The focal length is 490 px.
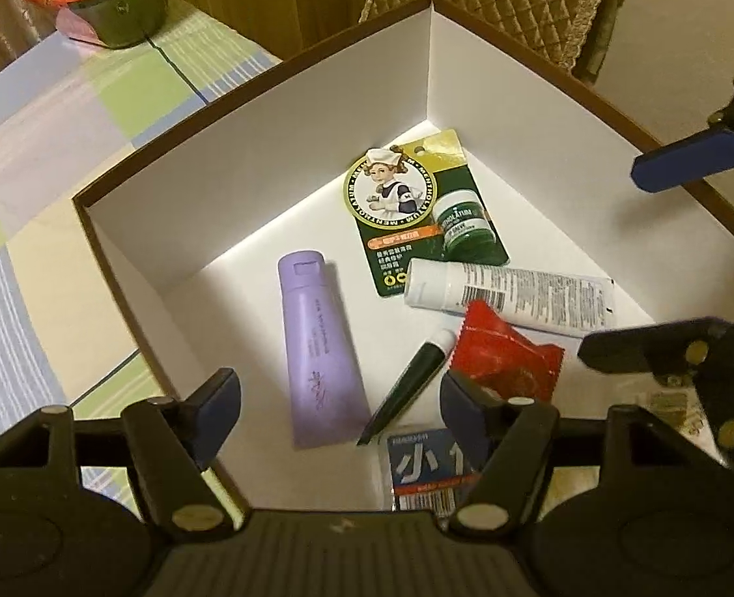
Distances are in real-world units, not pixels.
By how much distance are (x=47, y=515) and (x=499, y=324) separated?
0.24m

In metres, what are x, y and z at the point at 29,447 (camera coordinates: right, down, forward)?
(-0.063, 0.030, 0.072)

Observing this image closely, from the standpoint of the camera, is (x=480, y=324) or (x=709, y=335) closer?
(x=709, y=335)

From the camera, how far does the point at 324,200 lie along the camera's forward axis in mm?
334

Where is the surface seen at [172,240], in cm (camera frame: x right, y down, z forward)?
(-11.7, -3.4, 27.4)

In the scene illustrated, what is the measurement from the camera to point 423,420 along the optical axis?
0.27 meters

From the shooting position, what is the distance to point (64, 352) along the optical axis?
11.60 inches

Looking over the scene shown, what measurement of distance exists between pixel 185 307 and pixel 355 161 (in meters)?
0.16

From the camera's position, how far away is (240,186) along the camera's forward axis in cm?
28.0

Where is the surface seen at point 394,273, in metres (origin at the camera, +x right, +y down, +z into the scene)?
(0.017, -0.016, 0.307)

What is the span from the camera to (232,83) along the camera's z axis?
39.1 centimetres

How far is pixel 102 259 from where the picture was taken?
19.6cm

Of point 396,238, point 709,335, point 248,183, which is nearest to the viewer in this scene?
point 709,335

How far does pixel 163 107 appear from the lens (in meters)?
0.38

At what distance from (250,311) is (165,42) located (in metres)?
0.33

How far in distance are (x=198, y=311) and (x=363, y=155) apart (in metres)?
0.16

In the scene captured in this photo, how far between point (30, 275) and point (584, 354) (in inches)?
14.95

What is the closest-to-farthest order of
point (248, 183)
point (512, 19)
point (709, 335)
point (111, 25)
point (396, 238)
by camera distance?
point (709, 335)
point (248, 183)
point (396, 238)
point (111, 25)
point (512, 19)

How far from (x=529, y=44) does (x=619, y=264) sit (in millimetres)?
467

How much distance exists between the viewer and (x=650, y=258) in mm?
255

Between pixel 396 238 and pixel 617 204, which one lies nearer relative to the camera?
pixel 617 204

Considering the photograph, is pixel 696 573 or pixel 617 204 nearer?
pixel 696 573

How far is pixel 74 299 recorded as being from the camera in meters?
0.31
